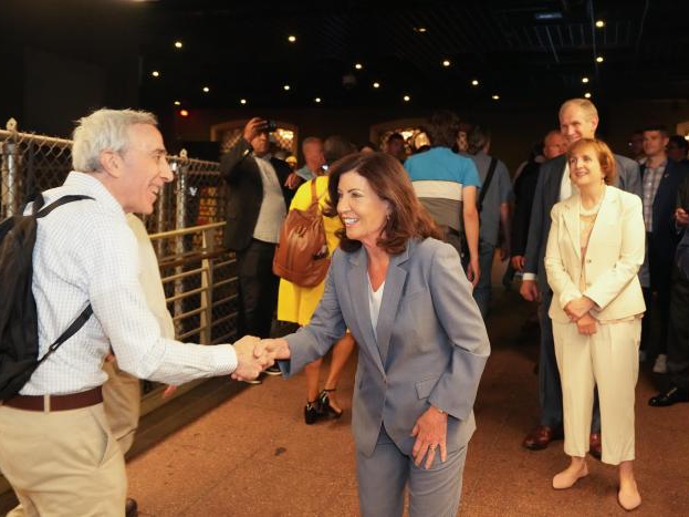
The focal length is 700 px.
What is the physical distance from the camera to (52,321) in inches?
65.7

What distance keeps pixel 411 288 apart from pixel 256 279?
3.07 meters

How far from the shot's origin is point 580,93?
1657 centimetres

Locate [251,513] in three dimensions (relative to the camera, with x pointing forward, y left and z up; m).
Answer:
(3.06, 0.41, -1.12)

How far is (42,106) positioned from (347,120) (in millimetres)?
14090

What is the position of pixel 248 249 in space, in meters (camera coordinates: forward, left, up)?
(4.88, 0.68, 0.06)

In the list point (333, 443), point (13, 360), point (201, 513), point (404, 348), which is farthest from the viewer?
point (333, 443)

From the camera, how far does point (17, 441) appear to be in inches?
66.5

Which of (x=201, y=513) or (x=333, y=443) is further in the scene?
(x=333, y=443)

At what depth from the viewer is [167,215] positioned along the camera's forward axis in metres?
4.99

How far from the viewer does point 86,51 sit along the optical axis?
23.5 feet

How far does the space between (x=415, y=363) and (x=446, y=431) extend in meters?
0.21

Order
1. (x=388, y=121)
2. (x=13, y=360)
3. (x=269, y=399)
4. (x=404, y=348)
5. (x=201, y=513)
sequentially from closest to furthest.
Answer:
(x=13, y=360) < (x=404, y=348) < (x=201, y=513) < (x=269, y=399) < (x=388, y=121)

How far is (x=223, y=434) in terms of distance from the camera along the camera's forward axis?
3.94 meters

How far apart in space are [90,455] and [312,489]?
1.72 metres

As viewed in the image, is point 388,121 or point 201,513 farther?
point 388,121

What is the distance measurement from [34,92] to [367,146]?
3.24m

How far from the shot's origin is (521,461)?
3669mm

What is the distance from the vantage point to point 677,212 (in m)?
4.50

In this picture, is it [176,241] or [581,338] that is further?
[176,241]

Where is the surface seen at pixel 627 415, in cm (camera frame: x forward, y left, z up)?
(318, -129, -72)

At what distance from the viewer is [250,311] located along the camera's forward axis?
4.92m

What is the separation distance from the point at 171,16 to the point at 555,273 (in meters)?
7.66
